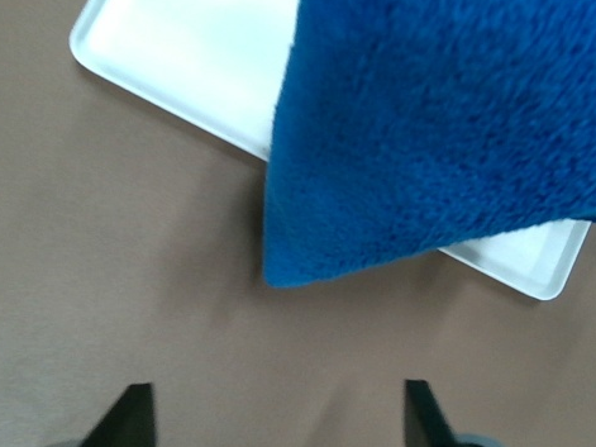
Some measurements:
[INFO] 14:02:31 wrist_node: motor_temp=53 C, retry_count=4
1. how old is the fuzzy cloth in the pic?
Can't tell its age from a photo.
2. Between the towel at column 499, row 81 and the tray at column 182, row 28, how far is it?
About 15.4 centimeters
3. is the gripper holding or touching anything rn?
No, it looks empty.
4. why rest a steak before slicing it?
Resting lets the juices settle so less runs out when you cut it.
5. How much deeper does the surface at column 476, row 408 sit in the image than the surface at column 120, row 442?
About 10.1 centimeters
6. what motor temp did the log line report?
The log reported a motor temp of 53 C.
7. For this image, is the tray at column 182, row 28 less than 32 centimeters away from the camera? Answer yes or no.
Yes
8. What's the depth of the surface at column 28, row 86 in this frame?
About 19.2 centimeters
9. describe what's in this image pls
A fuzzy blue cloth lies over a white tray on a plain brownish surface, with two dark gripper fingertips at the bottom edge.
